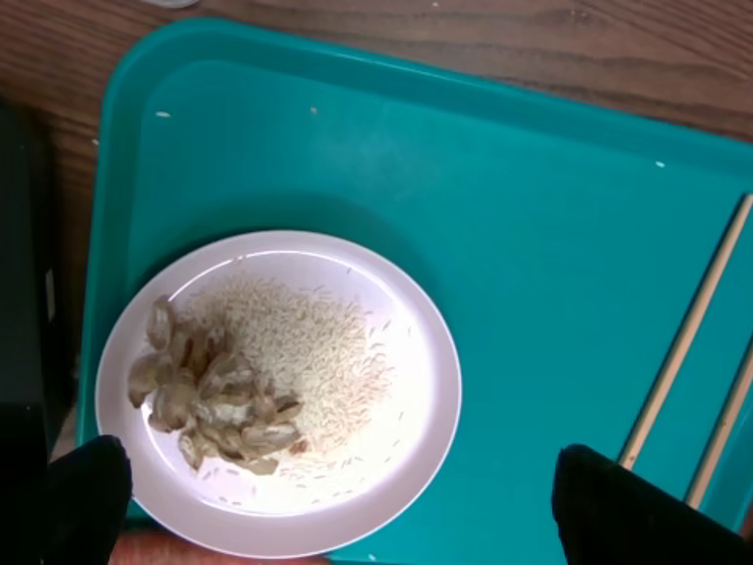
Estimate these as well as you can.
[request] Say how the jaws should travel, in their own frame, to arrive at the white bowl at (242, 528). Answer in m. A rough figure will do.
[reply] left 0.06; down 0.18; forward 0.13
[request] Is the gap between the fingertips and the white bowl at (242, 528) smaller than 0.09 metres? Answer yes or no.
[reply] No.
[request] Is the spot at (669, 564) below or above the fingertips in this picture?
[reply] Below.
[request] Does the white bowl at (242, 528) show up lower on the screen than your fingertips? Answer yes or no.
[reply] Yes.
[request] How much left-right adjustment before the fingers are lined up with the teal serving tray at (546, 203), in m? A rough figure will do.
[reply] right 0.11
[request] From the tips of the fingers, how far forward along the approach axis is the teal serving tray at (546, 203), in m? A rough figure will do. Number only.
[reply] 0.19
